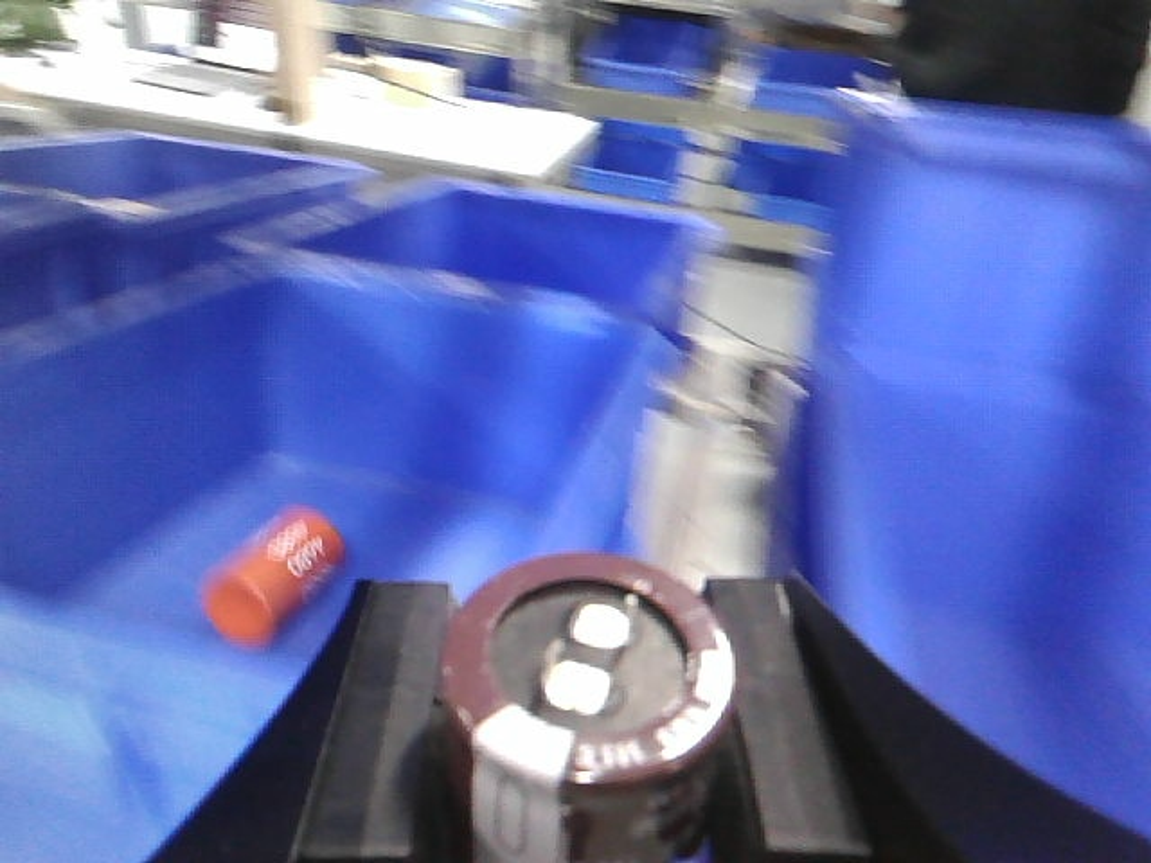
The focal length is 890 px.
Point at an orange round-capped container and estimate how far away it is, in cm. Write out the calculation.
Location: (285, 561)
Endpoints: (218, 630), (326, 522)
Apparent span = sqrt((326 - 218)^2 + (630 - 522)^2) = 153 px
Actual span: about 8.9 cm
Depth = focal length * actual span / apparent span = 890 * 8.9 / 153 = 51.8 cm
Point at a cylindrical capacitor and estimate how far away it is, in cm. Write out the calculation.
Location: (588, 669)
Endpoints: (446, 708), (731, 708)
Apparent span = 731 - 446 = 285 px
Actual span: about 2.8 cm
Depth = focal length * actual span / apparent span = 890 * 2.8 / 285 = 8.7 cm
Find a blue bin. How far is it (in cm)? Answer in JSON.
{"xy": [457, 427], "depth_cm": 64.8}
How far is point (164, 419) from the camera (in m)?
0.56
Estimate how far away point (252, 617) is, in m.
0.47
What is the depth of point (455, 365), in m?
0.63
